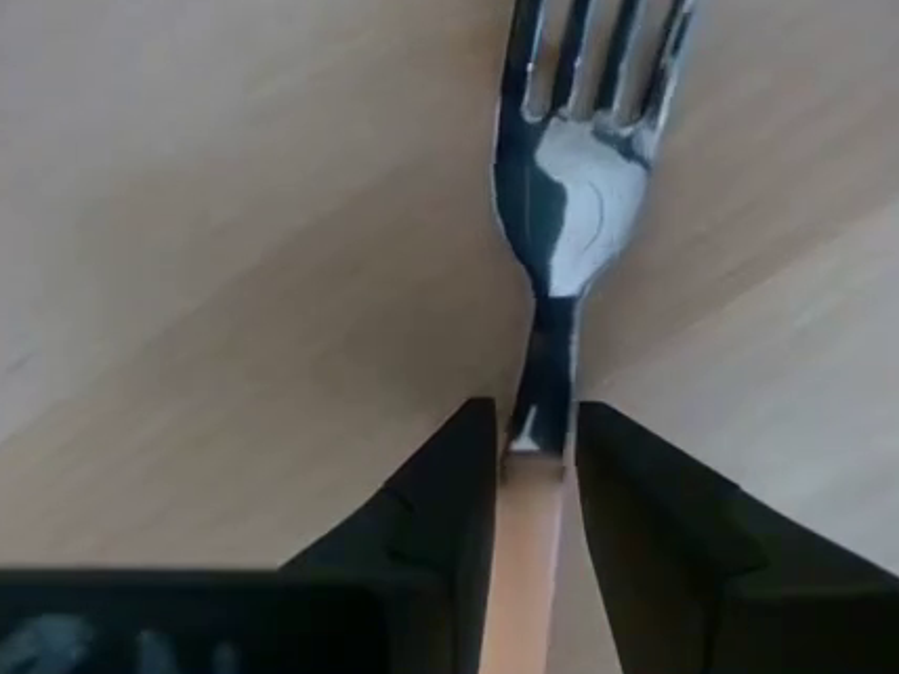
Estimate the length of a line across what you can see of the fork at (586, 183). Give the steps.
True size ≈ 2.2 cm
Edge pixels: (493, 158), (641, 198)
Size in the image = √((641 - 493)² + (198 - 158)²) = 153 px
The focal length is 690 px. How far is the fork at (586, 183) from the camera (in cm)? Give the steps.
Depth = focal length · true size / size in the image = 690 · 2.2 / 153 = 9.9 cm
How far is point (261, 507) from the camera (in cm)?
11.9
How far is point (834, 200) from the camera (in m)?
0.106
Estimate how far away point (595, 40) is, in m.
0.094
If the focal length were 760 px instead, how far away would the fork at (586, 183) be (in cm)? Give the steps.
Depth = focal length · true size / size in the image = 760 · 2.2 / 153 = 10.9 cm
